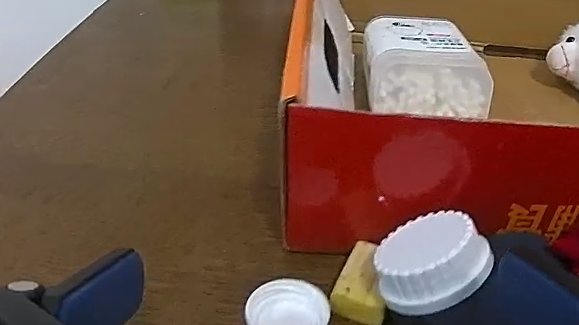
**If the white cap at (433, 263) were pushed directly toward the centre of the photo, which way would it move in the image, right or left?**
left

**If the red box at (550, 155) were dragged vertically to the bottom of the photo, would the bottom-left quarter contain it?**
no

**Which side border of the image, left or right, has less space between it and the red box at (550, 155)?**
right

